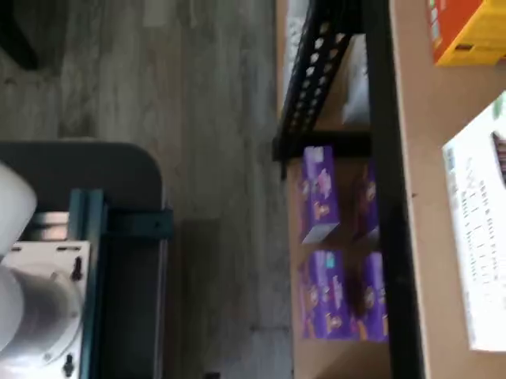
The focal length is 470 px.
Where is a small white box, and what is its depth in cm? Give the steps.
Position in the image: (477, 189)
Edge pixels: (474, 119), (474, 349)
Apparent span = 349 - 119 = 230 px
True span ≈ 14.8 cm
Depth = focal length × true span / apparent span = 470 × 14.8 / 230 = 30.2 cm
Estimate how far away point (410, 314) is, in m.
0.337
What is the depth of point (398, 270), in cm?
36.1
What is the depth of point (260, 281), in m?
1.041
